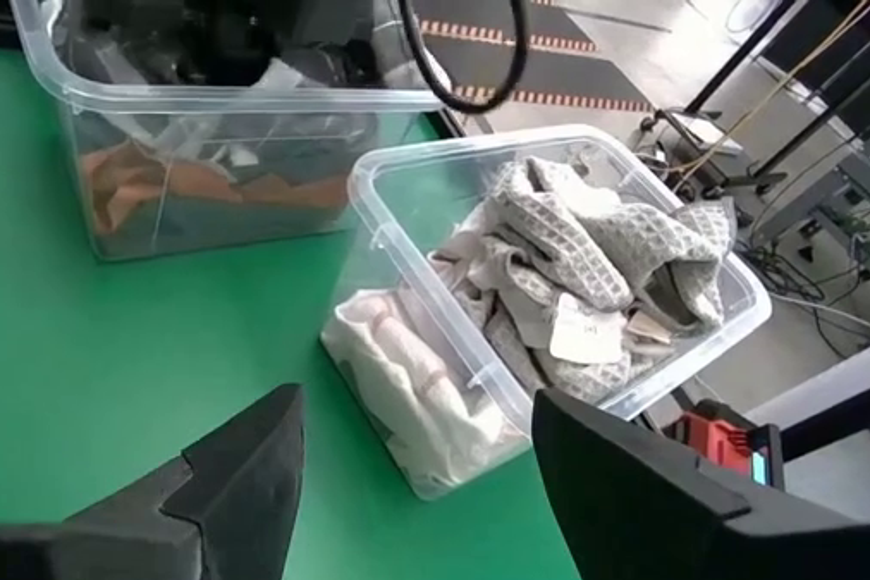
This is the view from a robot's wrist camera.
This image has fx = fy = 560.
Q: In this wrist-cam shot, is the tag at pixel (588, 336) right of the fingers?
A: Yes
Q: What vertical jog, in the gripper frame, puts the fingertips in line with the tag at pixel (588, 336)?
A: 0.037 m down
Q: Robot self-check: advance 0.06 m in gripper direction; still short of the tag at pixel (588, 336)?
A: Yes
